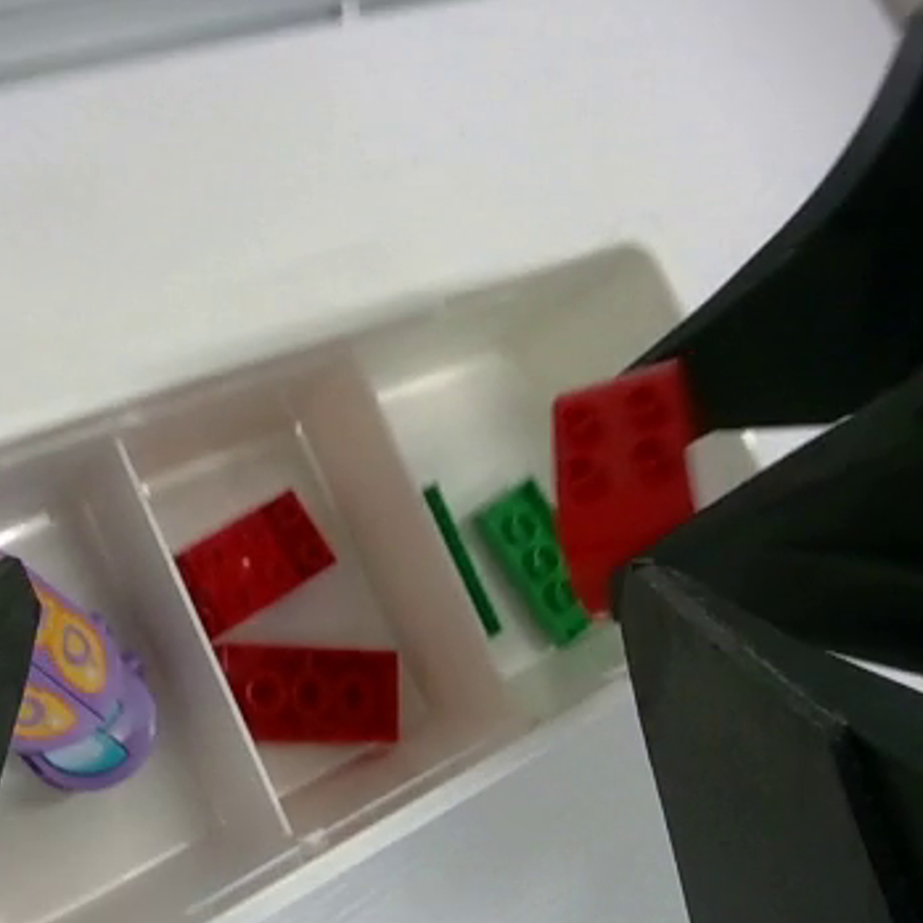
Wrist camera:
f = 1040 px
Prompt: If you push the red lego near 620,432 sideways from its left side, as seen from the camera, does it move toward the gripper or away from the gripper?
Response: Away from the gripper

Prompt: Does the green brick near 514,524 fail to be farther from the lens than the red lego near 620,432?
Response: No

